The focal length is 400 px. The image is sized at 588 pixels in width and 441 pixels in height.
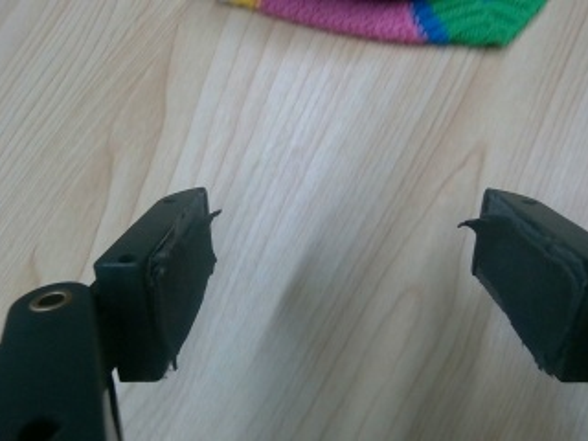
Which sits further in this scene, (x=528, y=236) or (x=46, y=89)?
(x=46, y=89)

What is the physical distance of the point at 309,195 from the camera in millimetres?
136

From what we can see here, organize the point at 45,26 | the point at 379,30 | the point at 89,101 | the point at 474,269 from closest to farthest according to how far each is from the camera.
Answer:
1. the point at 474,269
2. the point at 379,30
3. the point at 89,101
4. the point at 45,26

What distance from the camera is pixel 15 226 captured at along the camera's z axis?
16.3cm

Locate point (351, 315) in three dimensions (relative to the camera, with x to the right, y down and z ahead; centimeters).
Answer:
(1.8, 2.9, 12.1)

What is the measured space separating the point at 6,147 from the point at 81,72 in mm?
46

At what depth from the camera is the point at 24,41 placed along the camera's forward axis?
0.200 meters

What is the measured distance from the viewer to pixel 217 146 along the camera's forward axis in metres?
0.151

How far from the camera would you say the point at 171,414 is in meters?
0.125

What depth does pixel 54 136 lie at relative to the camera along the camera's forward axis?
0.568 feet

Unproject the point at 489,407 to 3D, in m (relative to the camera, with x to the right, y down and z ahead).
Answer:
(0.053, 0.051, 0.105)

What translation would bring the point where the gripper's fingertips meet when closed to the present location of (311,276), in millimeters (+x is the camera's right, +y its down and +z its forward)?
(-10, 16, 17)

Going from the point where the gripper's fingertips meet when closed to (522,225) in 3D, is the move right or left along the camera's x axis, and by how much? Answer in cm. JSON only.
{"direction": "right", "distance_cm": 3.3}

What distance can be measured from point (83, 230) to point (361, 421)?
120 mm

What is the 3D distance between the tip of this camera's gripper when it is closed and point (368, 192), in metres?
0.024

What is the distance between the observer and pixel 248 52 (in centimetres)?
16.2

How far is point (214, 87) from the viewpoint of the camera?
160mm

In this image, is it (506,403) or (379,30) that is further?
(379,30)

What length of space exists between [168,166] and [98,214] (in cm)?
3.2

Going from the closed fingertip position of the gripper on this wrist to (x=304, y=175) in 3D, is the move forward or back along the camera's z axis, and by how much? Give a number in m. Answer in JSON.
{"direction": "forward", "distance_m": 0.028}

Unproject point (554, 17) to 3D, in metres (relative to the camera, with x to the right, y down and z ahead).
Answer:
(0.090, -0.071, 0.133)

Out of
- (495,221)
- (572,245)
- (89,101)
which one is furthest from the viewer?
(89,101)

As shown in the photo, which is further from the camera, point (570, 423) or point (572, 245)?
point (570, 423)

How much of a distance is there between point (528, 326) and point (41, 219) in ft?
0.558

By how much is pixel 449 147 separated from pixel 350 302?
0.059 meters

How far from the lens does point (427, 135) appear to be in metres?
0.131

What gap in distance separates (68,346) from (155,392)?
0.079 metres
